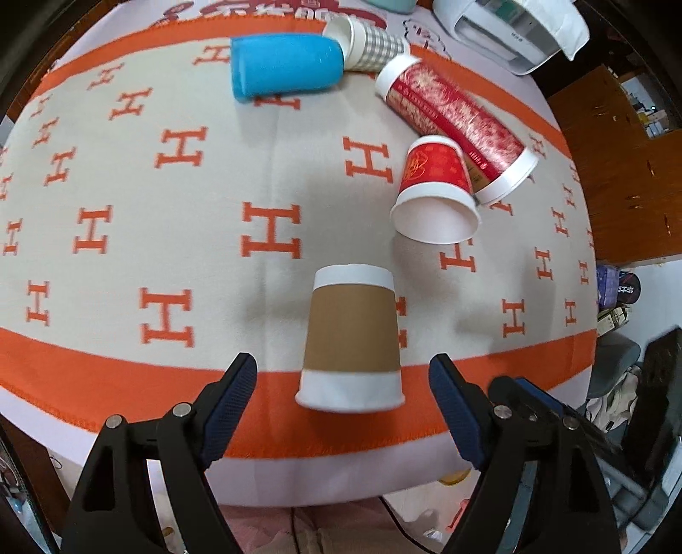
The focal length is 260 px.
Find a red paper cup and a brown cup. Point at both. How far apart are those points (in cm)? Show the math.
Red paper cup: at (434, 210), depth ≈ 19.0 cm
Brown cup: at (351, 362), depth ≈ 14.1 cm
Gap in the image plane ≈ 12.2 cm
Depth gap = 19.0 - 14.1 = 4.9 cm
Distance = √(gap in the image plane² + depth gap²) = √(12.2² + 4.9²) = 13.1 cm
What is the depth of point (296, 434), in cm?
19.2
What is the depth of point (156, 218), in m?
0.174
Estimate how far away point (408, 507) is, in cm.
88.3
